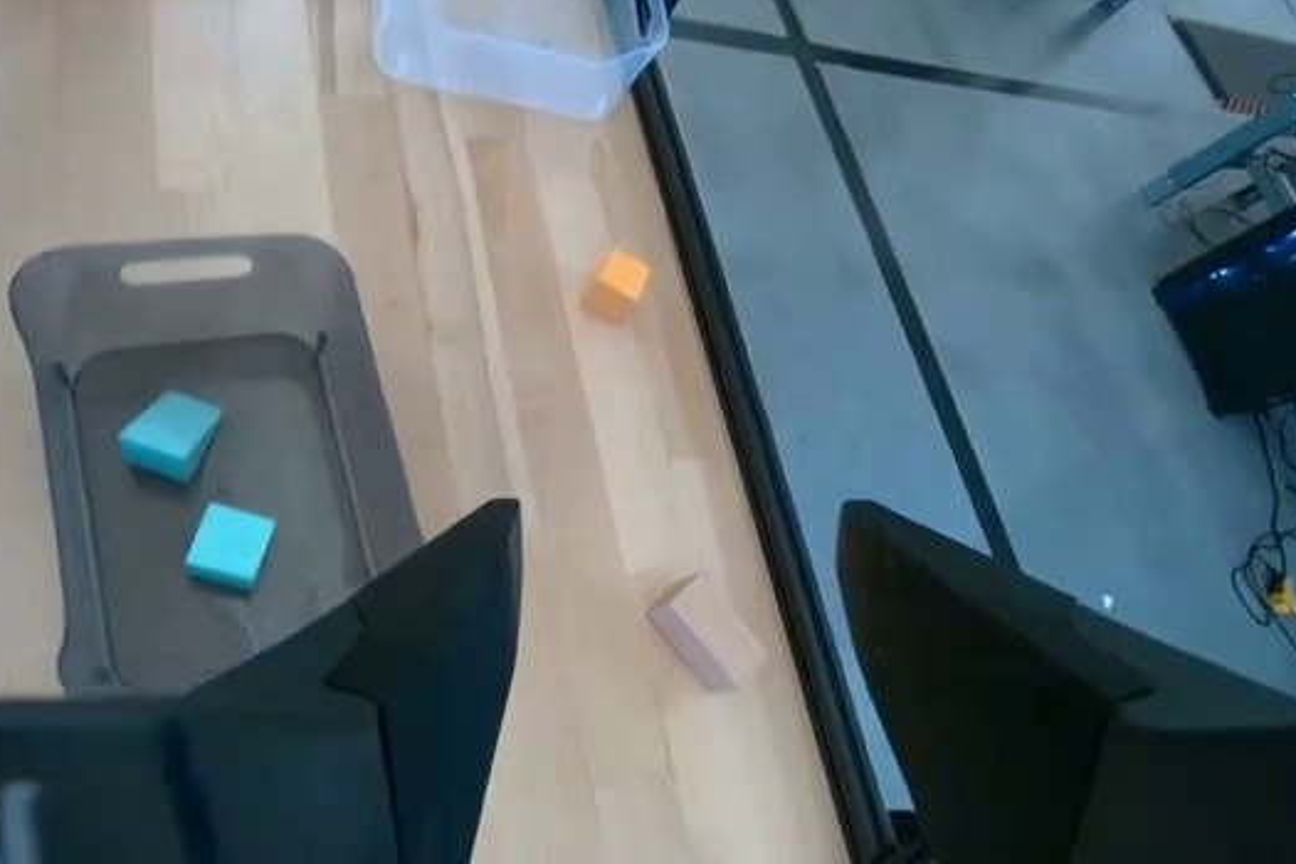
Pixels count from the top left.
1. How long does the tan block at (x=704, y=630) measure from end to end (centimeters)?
7cm
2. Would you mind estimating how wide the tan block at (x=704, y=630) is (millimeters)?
39mm
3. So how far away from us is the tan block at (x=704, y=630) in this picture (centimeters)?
45cm
